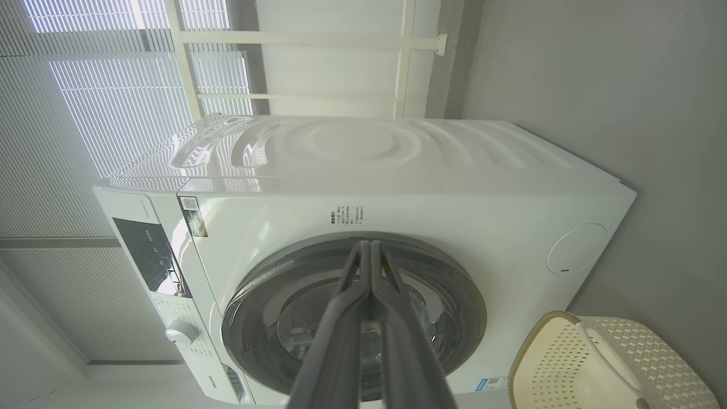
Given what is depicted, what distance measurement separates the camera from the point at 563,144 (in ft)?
1.94

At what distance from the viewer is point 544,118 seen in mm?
651

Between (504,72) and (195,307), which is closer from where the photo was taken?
(195,307)

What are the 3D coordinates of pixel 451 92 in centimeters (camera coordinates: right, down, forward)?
(34.6, -51.0, 104.3)

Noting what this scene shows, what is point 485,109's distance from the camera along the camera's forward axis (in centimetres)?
92.0

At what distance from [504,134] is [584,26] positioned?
0.25 metres

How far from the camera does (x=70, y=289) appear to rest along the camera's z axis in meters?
1.75

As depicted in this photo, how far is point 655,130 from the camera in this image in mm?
405

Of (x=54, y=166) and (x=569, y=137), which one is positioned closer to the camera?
(x=569, y=137)

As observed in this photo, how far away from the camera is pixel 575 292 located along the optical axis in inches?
20.44

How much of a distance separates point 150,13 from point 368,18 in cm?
87.8

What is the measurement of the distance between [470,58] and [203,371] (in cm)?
123.8

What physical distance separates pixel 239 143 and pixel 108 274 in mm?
1839

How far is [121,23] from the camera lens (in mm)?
1084

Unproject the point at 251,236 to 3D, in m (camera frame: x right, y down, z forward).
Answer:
(-0.158, 0.013, 0.406)

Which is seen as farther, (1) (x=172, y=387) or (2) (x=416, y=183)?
(1) (x=172, y=387)

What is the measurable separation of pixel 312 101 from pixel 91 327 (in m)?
2.25

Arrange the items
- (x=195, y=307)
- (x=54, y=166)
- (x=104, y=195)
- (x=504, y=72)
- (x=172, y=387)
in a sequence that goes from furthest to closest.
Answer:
1. (x=172, y=387)
2. (x=54, y=166)
3. (x=504, y=72)
4. (x=195, y=307)
5. (x=104, y=195)

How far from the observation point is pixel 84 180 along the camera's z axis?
1.40m

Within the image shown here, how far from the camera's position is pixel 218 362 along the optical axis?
57.4cm

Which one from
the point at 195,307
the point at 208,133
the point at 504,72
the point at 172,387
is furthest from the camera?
the point at 172,387

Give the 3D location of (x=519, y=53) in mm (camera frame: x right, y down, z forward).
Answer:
(434, -474, 737)

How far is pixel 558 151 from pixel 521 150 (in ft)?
0.28
